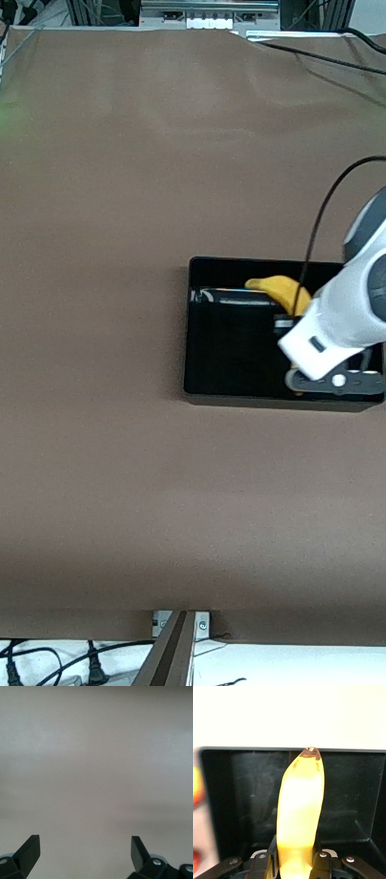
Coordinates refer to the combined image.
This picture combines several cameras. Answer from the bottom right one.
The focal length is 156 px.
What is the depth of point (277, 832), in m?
0.131
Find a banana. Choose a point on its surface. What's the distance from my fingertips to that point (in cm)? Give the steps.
Where the fingertips would meet: pixel (296, 843), depth ≈ 16.4 cm
Banana: pixel (299, 818), depth ≈ 12.3 cm
Ahead = object depth - fingertip depth = 12.3 - 16.4 = -4.1 cm
Right of the fingertips ≈ 0.5 cm
Down from the fingertips ≈ -3.5 cm
Straight-line distance = sqrt(ahead^2 + right^2 + down^2) = sqrt((-4.1)^2 + 0.5^2 + (-3.5)^2) = 5.4 cm
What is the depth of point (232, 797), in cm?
28.9
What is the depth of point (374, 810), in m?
0.357
